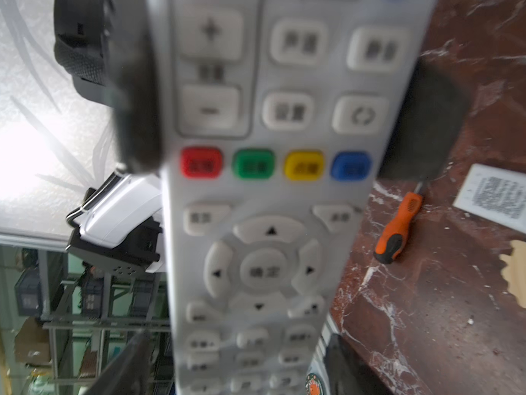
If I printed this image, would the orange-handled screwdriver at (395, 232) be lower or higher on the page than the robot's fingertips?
In the image, the orange-handled screwdriver at (395, 232) appears higher than the robot's fingertips.
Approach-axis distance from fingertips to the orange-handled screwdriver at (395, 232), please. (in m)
Approx. 0.23 m.
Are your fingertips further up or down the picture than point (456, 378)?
The fingertips are further up in the picture.
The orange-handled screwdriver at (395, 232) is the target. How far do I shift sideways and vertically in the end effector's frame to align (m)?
It's 0.23 m right and 0.11 m down in the gripper's frame.
